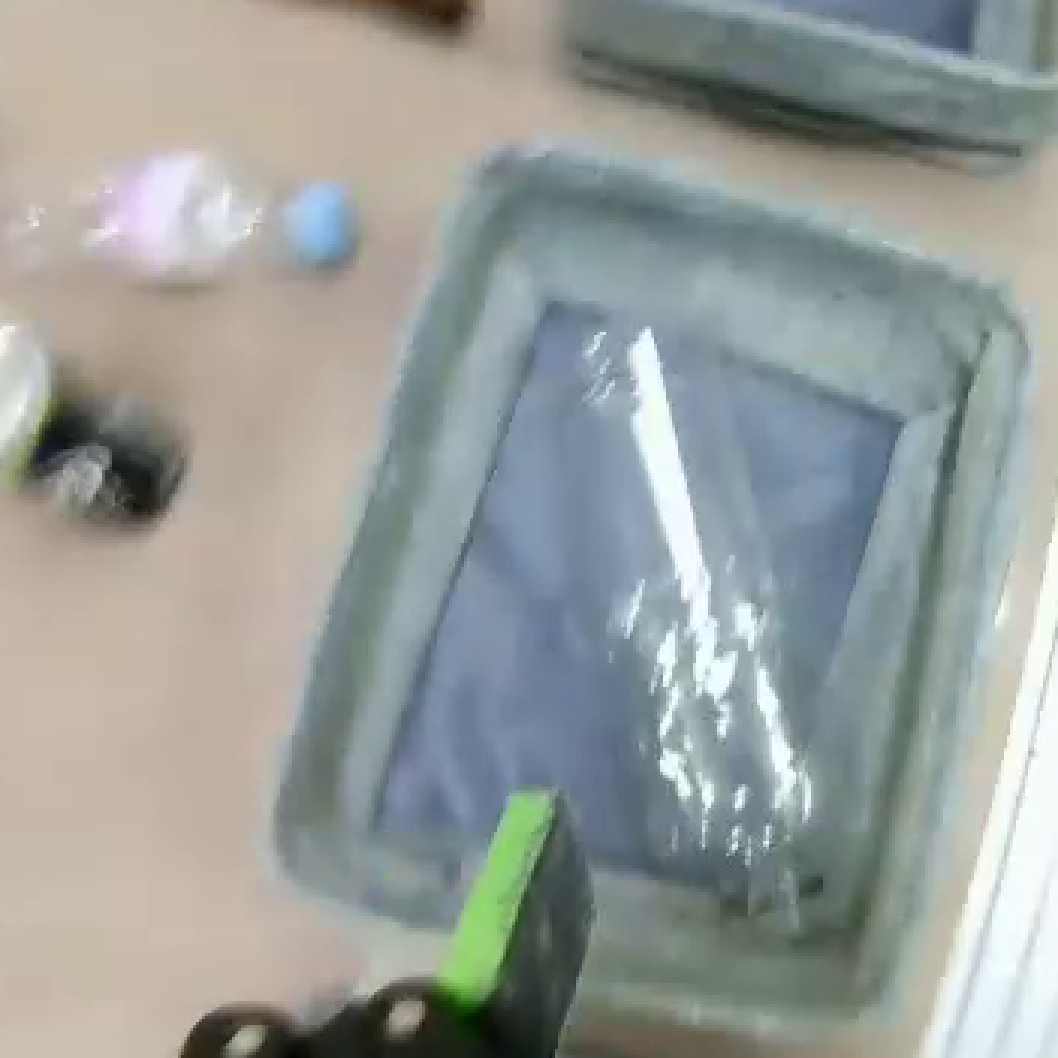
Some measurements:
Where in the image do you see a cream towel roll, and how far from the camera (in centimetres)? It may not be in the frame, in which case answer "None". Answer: None
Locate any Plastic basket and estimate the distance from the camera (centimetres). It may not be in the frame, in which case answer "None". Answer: (755, 221), 40 cm
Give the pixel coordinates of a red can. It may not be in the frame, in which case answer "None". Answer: None
